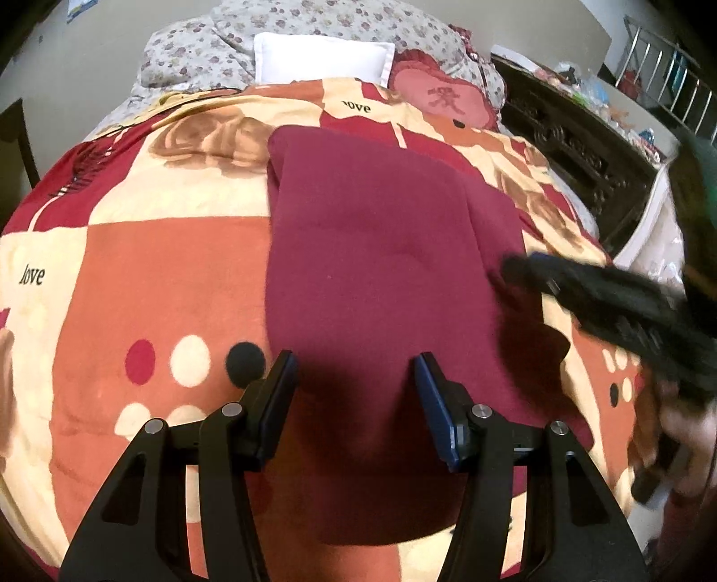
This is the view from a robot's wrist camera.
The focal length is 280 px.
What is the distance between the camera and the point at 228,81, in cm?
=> 54.8
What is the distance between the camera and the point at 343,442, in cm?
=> 12.0
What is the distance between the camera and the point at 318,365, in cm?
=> 12.8
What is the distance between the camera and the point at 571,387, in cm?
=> 20.7
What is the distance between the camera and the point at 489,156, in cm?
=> 43.5
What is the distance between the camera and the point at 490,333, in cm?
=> 14.9
